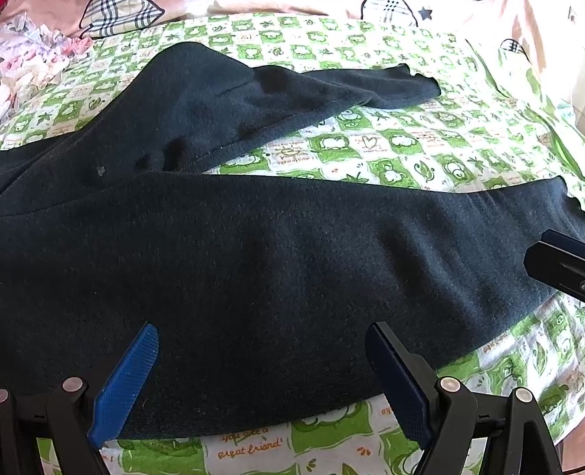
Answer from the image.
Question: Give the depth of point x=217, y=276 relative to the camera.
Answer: Around 15.2 cm.

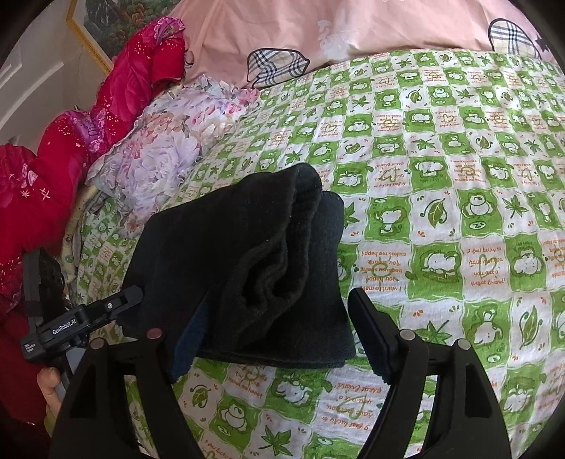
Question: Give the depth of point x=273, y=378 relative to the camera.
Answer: Around 13.0 cm.

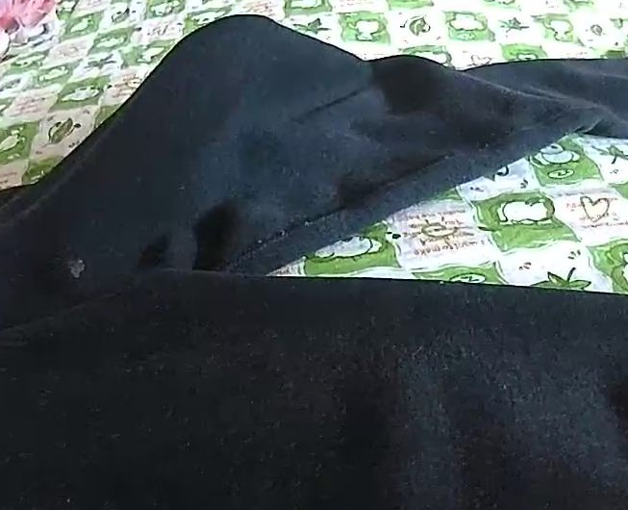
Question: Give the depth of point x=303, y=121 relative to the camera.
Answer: Around 31.3 cm.

